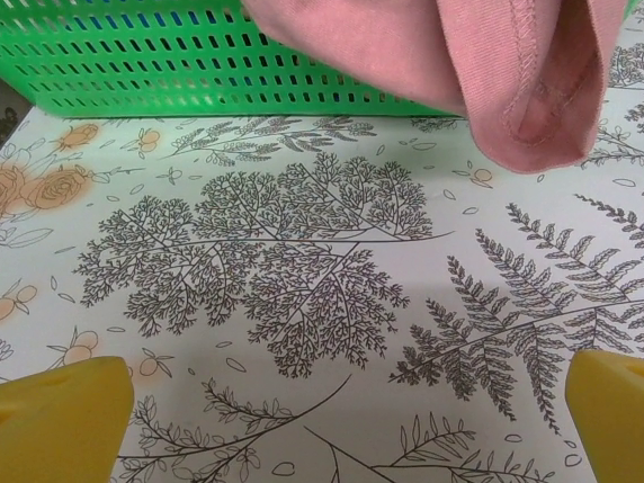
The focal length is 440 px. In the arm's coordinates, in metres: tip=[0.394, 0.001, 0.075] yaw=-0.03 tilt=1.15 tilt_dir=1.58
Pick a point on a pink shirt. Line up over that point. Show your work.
Pink shirt: pixel (456, 27)
Where the gripper would land: (365, 439)
Error right in the image ≈ 0.033 m
Error up in the image ≈ 0.077 m
Image right, in the arm's axes = (cos(yaw), sin(yaw)) = (cos(-0.03), sin(-0.03)) = (1.000, -0.030)
Image up, in the arm's axes = (-sin(yaw), cos(yaw)) = (0.030, 1.000)
Move = error right × image right + error up × image up = 0.033 × (1.000, -0.030) + 0.077 × (0.030, 1.000) = (0.035, 0.076) m
Goal = tip + move = (0.394, 0.001) + (0.035, 0.076) = (0.429, 0.077) m
Length of the move = √(0.035² + 0.076²) = 0.084 m
Lined up to begin with (within 0.02 m)? 0.084 ≥ 0.02, so no
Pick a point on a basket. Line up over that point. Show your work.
Basket: pixel (118, 32)
Where the gripper would land: (365, 439)
Error right in the image ≈ -0.090 m
Error up in the image ≈ 0.136 m
Image right, in the arm's axes = (cos(yaw), sin(yaw)) = (cos(-0.03), sin(-0.03)) = (1.000, -0.030)
Image up, in the arm's axes = (-sin(yaw), cos(yaw)) = (0.030, 1.000)
Move = error right × image right + error up × image up = -0.090 × (1.000, -0.030) + 0.136 × (0.030, 1.000) = (-0.086, 0.139) m
Goal = tip + move = (0.394, 0.001) + (-0.086, 0.139) = (0.308, 0.140) m
Length of the move = √((-0.086)² + 0.139²) = 0.163 m
Lined up to begin with (within 0.02 m)? 0.163 ≥ 0.02, so no
